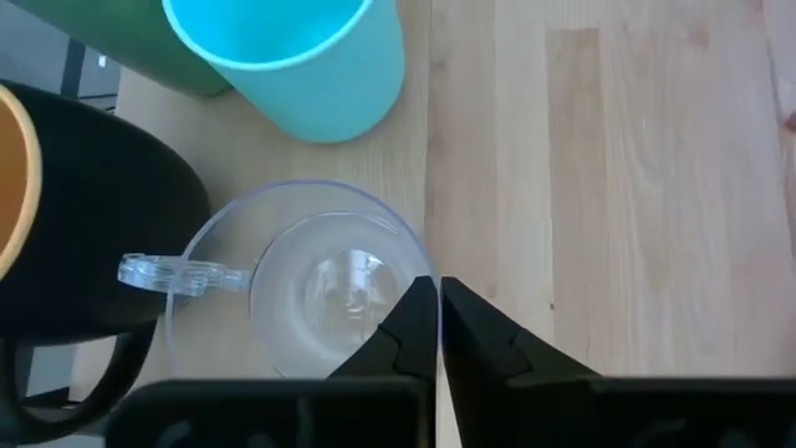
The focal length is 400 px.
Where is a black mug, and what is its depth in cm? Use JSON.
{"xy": [103, 197], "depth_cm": 13.6}
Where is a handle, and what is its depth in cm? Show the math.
Pixel: (153, 273)
Edges: (181, 294), (186, 262)
Apparent size = sqrt((186 - 181)^2 + (294 - 262)^2) = 32 px
True size: about 1.1 cm
Depth = focal length * true size / apparent size = 400 * 1.1 / 32 = 13.8 cm
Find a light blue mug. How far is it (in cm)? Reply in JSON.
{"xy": [307, 54], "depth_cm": 13.3}
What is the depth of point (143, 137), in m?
0.166
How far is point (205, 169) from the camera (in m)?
0.230
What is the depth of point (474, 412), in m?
0.074
